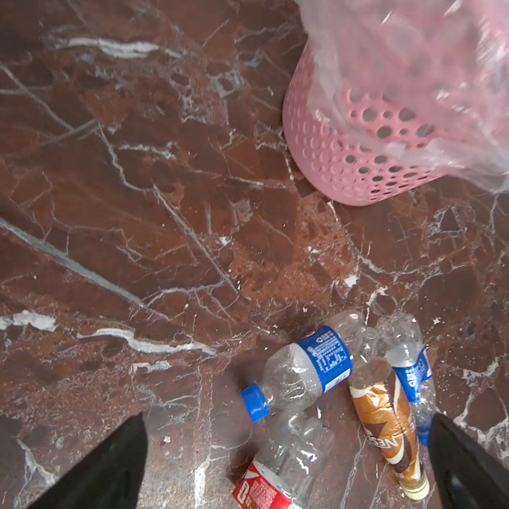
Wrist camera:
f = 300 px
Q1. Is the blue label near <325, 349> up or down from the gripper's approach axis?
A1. Down

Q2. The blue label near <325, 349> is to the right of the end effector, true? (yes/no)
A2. Yes

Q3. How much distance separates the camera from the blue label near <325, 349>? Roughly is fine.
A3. 12 inches

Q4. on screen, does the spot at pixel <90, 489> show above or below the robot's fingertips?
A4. Below

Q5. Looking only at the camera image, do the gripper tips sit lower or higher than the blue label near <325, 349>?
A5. Lower

